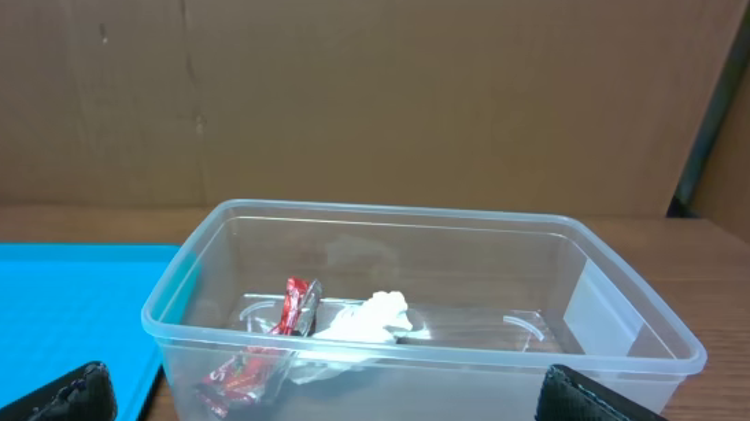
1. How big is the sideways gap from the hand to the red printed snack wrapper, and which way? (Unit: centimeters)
5 to the left
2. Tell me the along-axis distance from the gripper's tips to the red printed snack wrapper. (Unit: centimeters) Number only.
13
